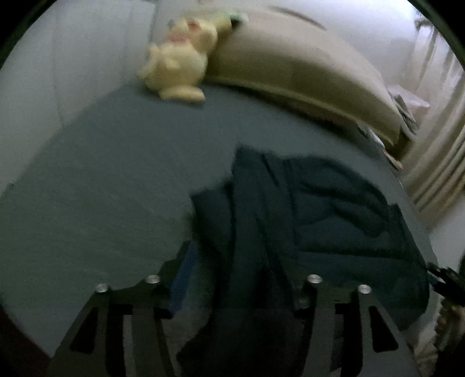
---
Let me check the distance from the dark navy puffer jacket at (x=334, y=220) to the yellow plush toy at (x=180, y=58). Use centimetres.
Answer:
46.5 centimeters
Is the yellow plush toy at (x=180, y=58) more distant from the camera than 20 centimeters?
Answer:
yes
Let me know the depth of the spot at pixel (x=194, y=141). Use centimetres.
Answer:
28.8 centimeters
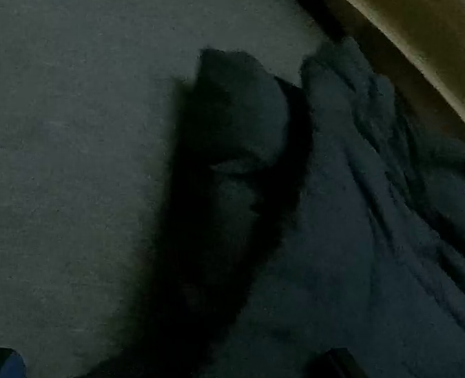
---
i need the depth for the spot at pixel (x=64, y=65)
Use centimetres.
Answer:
15.7 centimeters
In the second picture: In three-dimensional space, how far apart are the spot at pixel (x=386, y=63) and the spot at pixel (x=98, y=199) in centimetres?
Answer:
43.4 centimeters
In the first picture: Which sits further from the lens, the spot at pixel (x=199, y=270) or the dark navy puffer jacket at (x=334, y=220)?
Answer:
the dark navy puffer jacket at (x=334, y=220)
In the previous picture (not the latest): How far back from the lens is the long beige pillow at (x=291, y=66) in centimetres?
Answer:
45.5 centimeters
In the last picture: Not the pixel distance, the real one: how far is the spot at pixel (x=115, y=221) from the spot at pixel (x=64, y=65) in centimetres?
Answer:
7.0 centimeters
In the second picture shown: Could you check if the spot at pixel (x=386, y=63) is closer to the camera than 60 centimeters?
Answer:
yes
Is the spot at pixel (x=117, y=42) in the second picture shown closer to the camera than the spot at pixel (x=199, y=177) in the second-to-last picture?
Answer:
yes
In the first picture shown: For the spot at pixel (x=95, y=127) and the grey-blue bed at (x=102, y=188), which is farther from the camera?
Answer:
the spot at pixel (x=95, y=127)
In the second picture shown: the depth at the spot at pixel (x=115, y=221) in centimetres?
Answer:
14.3 centimeters
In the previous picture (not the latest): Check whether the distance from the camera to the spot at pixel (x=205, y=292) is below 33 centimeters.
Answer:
yes
